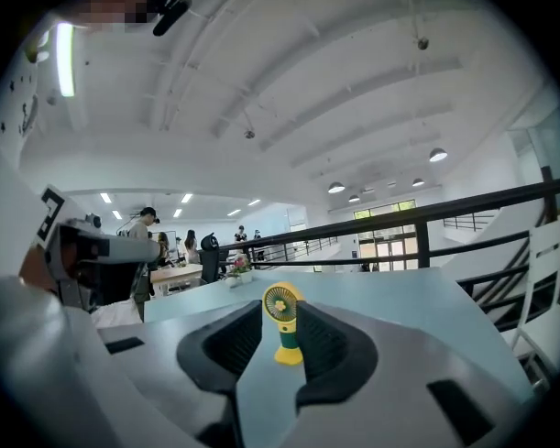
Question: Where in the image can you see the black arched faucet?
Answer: black arched faucet not found

